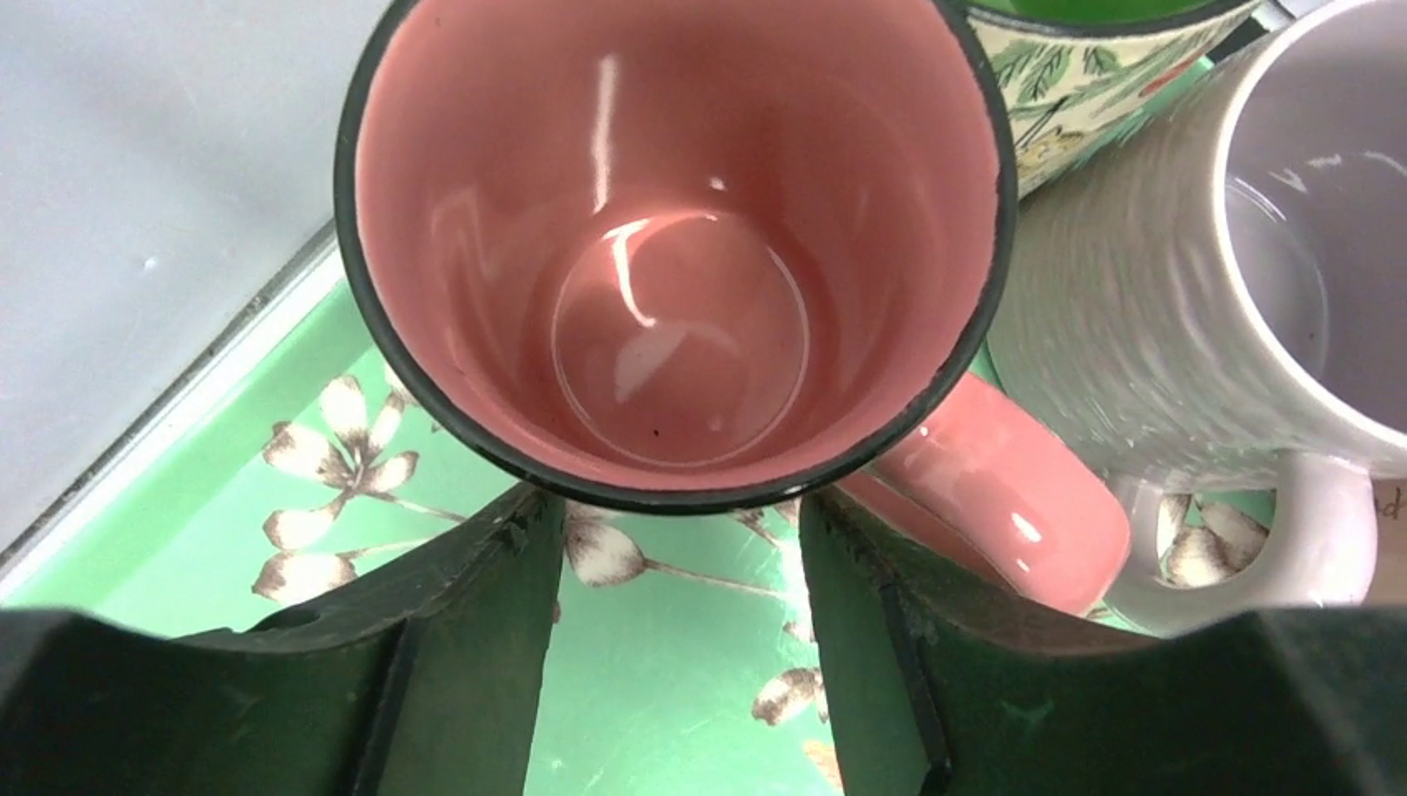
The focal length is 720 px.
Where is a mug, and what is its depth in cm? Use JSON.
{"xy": [676, 198], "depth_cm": 14.0}
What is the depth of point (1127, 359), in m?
0.151
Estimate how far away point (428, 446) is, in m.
0.204
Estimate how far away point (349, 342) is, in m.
0.205
